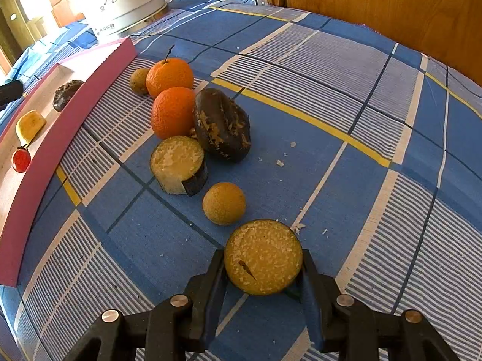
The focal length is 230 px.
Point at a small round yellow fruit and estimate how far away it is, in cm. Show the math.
Position in the image: (224, 198)
Opposite edges: (207, 217), (241, 189)
Size in pixels = √((241 - 207)² + (217 - 189)²) = 44 px
Real size ≈ 2.3 cm
Distance from the camera = focal length × real size / size in pixels = 230 × 2.3 / 44 = 12.0 cm
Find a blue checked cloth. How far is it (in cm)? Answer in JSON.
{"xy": [414, 191], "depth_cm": 13.5}
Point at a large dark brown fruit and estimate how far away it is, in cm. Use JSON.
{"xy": [220, 123], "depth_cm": 12.1}
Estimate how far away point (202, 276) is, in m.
0.095
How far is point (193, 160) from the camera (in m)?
0.129
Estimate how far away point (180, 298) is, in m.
0.077
